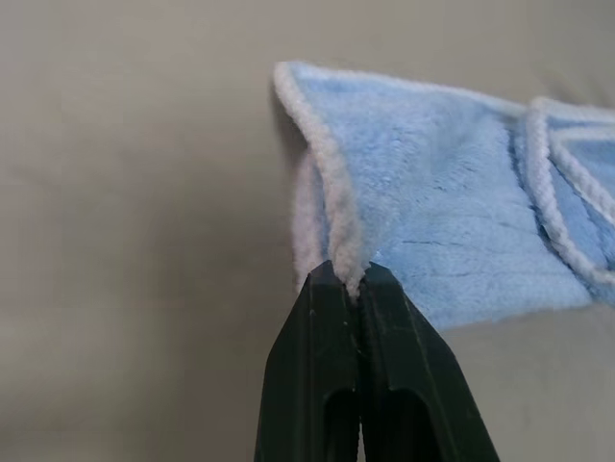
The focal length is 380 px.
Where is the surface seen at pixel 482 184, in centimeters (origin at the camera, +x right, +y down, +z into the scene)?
(6.5, -1.8, 14.0)

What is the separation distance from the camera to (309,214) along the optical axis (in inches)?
4.19

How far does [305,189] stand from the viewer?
4.40 inches

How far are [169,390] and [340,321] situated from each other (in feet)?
0.165

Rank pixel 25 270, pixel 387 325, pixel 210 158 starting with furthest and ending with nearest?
pixel 210 158, pixel 25 270, pixel 387 325

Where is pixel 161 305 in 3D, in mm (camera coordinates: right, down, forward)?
(-37, 19, 97)

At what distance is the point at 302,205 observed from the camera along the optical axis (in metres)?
0.110

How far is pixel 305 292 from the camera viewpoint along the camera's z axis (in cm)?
7.7

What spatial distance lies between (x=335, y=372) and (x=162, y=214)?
7.0 centimetres

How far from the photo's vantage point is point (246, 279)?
10.5 cm

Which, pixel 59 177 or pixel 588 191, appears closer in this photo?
pixel 59 177

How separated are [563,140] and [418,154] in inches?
3.47

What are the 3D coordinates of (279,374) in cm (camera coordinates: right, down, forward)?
(-0.5, 2.3, 6.1)

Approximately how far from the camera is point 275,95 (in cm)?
13.4

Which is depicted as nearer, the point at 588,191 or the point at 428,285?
the point at 428,285

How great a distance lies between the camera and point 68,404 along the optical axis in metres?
0.084

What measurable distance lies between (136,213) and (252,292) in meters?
0.039

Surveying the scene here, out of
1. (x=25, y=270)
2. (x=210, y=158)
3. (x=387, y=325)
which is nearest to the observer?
(x=387, y=325)

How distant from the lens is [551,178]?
151 millimetres

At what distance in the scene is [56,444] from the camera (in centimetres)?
8.1

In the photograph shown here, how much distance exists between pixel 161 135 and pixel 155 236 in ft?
0.108

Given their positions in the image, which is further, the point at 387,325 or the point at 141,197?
the point at 141,197
